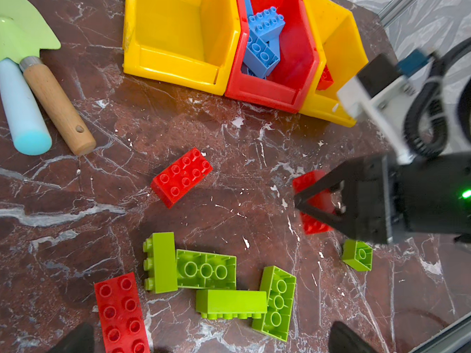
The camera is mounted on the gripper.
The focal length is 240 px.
(1) Which direction, right or left, gets the yellow plastic bin at (178, 30) over to the wooden handle?
Solution: left
(2) Considering the flat red eight-stud brick at (122, 321) and the small lime green plastic brick at (357, 254), which is farther from the gripper's fingertip position?
Solution: the small lime green plastic brick
(3) Okay, so there's the yellow plastic bin at (178, 30). Is the flat red eight-stud brick at (122, 321) closer to the camera than that, or farther?
Solution: closer
